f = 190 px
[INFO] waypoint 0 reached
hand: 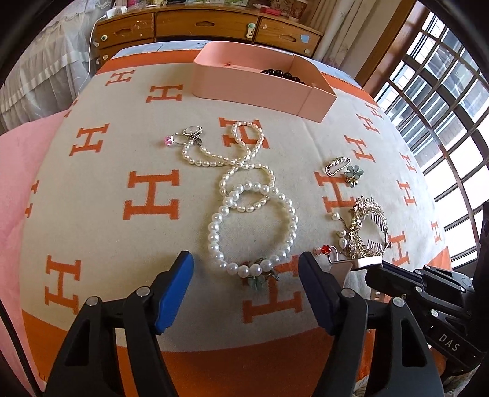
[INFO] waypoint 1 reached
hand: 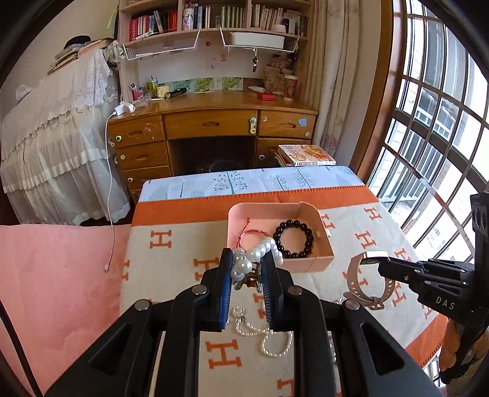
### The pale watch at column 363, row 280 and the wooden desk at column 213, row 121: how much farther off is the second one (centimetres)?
60.3 cm

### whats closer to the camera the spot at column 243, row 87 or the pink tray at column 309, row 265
The pink tray at column 309, row 265

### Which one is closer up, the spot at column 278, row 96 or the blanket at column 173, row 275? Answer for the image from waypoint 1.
The blanket at column 173, row 275

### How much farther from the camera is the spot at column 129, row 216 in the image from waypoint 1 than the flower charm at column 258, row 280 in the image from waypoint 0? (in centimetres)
107.3 cm

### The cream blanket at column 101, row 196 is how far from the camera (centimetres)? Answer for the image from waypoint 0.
12.5 cm

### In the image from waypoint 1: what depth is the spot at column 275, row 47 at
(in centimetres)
79.5 cm

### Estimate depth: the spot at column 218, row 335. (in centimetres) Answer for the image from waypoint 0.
10.5 cm

